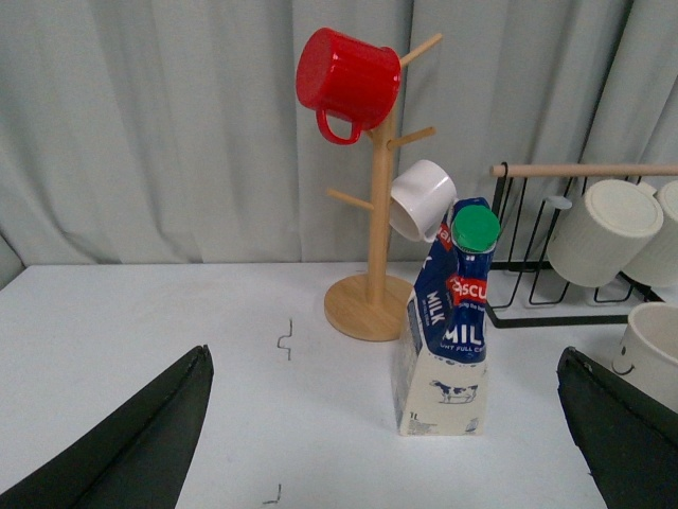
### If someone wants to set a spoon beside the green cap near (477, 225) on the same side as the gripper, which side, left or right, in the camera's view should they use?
left

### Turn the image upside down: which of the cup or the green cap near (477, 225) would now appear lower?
the cup

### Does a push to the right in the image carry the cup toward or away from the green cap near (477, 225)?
toward

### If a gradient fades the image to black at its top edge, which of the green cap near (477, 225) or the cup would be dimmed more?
the cup

